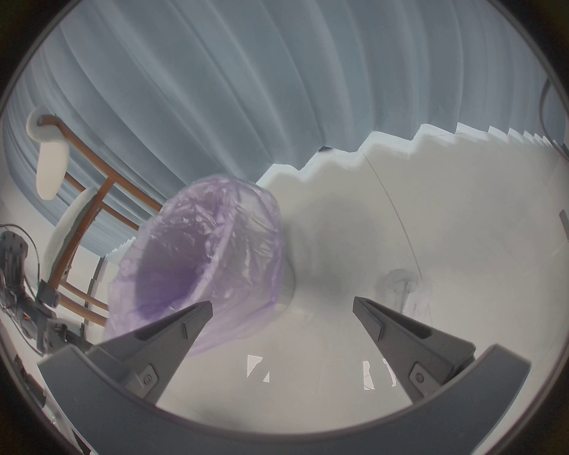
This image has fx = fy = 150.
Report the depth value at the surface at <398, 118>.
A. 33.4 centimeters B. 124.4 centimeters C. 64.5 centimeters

A.

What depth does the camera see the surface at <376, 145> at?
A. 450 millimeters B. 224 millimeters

A.

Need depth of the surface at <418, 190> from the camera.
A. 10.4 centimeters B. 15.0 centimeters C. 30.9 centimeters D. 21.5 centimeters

C.

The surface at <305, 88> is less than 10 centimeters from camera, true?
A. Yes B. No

B.

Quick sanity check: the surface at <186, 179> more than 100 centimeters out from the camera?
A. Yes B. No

B.

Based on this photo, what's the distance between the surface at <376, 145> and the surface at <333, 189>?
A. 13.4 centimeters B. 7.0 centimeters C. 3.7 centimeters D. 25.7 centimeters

D.

